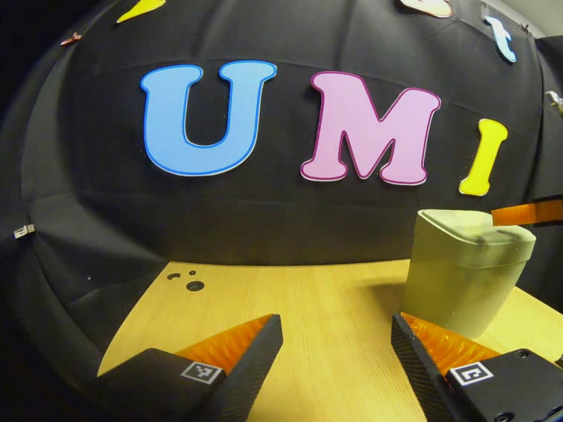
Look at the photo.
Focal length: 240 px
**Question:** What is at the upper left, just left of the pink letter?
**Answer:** A blue letter U

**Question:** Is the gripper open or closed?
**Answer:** Open

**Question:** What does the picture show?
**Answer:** A wrist-camera view of a gripper with black and orange fingers over a light wooden surface with a pale green container, in front of a black sheet decorated with colorful letters.

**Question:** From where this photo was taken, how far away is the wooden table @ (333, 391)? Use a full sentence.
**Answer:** In this image, the depth of the wooden table @ (333, 391) is roughly 27.7 centimeters.

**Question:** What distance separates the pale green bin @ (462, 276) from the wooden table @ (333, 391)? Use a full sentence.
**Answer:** Measured in 3D, the distance from the pale green bin @ (462, 276) to the wooden table @ (333, 391) is 30.5 centimeters.

